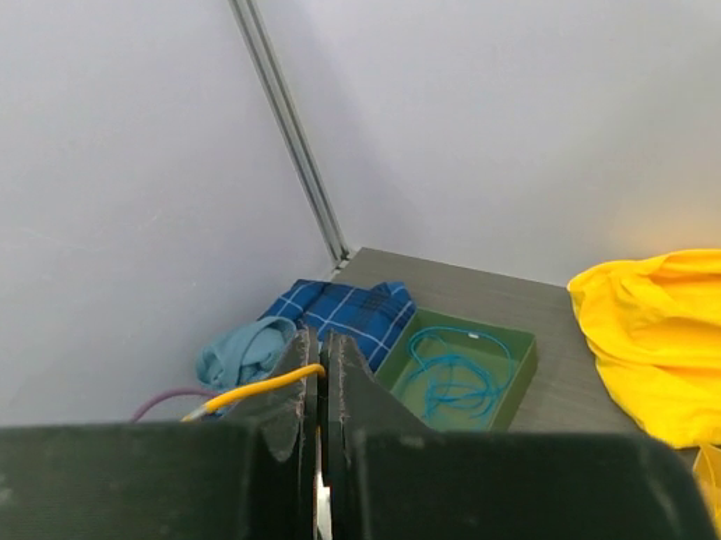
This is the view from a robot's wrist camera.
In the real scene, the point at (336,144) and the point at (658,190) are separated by 50.7 centimetres, point to point.
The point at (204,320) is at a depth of 91.3 centimetres.
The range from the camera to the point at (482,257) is 93.9 centimetres.
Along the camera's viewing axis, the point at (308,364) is 11.4 centimetres out.
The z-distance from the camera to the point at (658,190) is 68.3 centimetres.
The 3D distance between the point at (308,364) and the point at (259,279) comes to 89.9 centimetres.
